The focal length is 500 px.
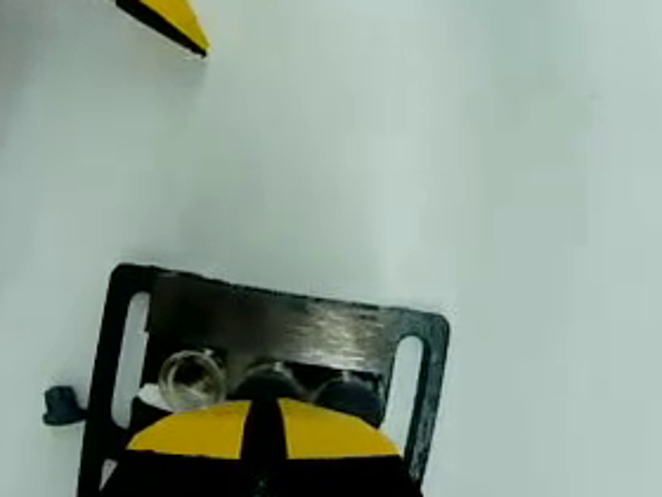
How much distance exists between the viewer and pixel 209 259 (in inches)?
7.84

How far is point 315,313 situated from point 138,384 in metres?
0.086

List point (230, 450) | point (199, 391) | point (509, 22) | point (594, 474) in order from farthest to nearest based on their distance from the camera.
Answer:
point (509, 22) → point (594, 474) → point (199, 391) → point (230, 450)

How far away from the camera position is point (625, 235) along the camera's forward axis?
215mm

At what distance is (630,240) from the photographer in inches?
8.45

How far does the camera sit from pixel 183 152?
0.204 metres

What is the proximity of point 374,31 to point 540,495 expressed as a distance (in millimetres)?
229

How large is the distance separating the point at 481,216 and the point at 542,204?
32 mm

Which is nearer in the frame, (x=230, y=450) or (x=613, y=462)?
(x=230, y=450)

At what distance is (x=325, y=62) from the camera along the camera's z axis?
0.704 ft

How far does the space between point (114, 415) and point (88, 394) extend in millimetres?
15

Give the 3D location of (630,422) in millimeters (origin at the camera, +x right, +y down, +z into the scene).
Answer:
(147, 89, 204)

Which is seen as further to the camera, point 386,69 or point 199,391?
point 386,69

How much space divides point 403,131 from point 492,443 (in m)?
0.141

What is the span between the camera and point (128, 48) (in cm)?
20.9

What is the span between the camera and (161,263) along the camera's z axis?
0.648ft

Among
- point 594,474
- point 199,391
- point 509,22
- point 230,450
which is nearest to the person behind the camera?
point 230,450

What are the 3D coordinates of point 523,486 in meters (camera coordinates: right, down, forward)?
(0.089, 0.108, 0.197)

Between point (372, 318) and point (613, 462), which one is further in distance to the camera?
point (613, 462)

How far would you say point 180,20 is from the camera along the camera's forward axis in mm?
177

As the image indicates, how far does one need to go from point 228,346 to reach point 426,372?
0.274 ft

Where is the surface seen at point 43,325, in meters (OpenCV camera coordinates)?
(-0.121, 0.037, 0.190)

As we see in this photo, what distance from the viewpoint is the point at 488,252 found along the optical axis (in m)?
0.208
